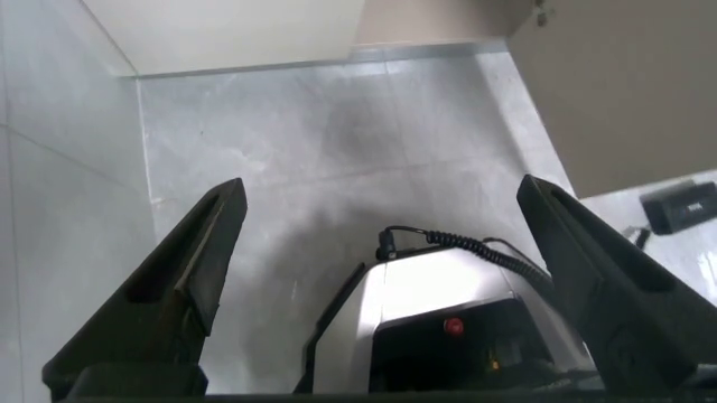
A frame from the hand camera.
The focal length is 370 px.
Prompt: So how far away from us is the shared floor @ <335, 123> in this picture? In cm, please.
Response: It's roughly 84.2 cm from the lens.

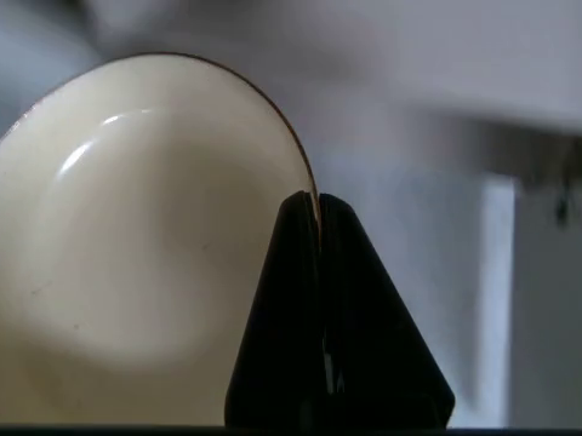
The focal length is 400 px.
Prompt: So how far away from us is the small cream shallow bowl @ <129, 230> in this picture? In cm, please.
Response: It's roughly 17.2 cm from the lens.

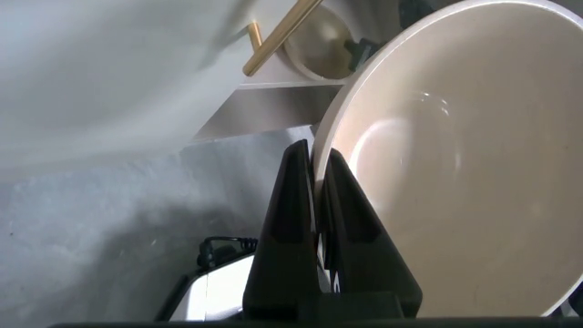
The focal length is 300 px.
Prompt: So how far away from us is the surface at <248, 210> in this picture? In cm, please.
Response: It's roughly 84.0 cm from the lens.

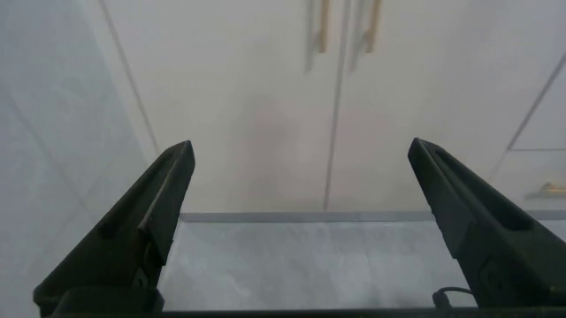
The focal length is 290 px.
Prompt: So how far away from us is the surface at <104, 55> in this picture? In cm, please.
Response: It's roughly 51.1 cm from the lens.

